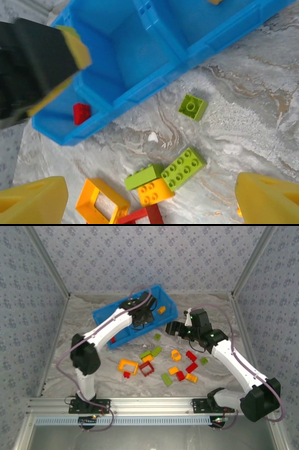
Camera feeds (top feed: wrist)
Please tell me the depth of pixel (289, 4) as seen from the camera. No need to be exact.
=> 24 centimeters
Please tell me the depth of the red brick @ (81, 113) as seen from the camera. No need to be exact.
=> 43 centimeters
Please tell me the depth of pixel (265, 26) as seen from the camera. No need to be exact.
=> 27 centimeters
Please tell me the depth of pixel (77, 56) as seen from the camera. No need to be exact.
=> 16 centimeters
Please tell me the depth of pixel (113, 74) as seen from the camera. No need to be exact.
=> 39 centimeters
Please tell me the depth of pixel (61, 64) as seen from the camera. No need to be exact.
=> 15 centimeters
